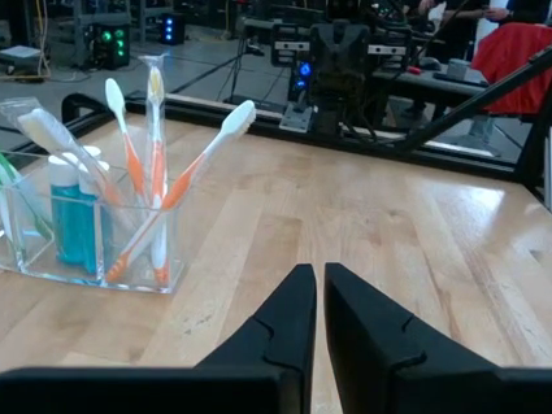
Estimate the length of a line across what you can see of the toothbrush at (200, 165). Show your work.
True size: about 18.2 cm
Edge pixels: (106, 276), (253, 104)
Apparent size = sqrt((253 - 106)^2 + (276 - 104)^2) = 226 px
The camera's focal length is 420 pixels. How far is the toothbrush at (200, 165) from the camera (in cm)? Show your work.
Depth = focal length * true size / apparent size = 420 * 18.2 / 226 = 33.8 cm
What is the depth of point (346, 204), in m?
0.545
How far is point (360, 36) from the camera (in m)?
0.537
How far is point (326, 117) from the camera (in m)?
0.734
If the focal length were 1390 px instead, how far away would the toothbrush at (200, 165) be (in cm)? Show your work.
Depth = focal length * true size / apparent size = 1390 * 18.2 / 226 = 111.9 cm
